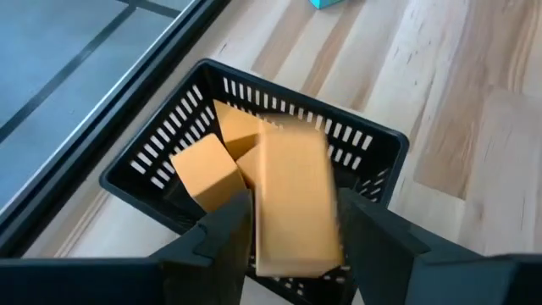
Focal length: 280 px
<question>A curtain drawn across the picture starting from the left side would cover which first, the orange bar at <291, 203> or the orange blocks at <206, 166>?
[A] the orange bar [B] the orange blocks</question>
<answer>B</answer>
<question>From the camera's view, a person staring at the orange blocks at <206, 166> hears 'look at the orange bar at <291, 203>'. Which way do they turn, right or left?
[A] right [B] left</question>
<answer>A</answer>
